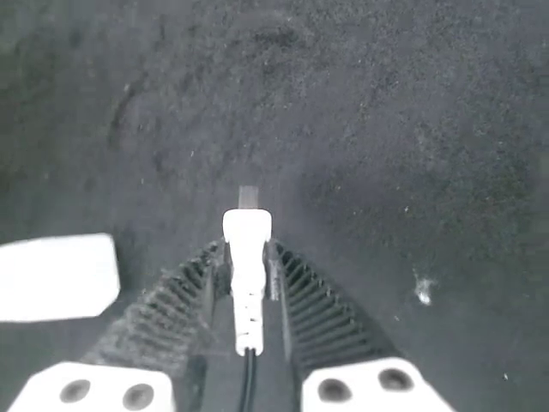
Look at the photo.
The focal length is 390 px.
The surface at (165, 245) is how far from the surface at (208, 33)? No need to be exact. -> 9 centimeters
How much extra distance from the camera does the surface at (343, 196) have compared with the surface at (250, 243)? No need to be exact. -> 5 centimeters
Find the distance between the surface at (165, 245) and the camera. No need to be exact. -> 17 centimeters
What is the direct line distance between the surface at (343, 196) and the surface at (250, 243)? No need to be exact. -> 6 centimeters
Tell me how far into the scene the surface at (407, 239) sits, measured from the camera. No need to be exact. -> 17 centimeters
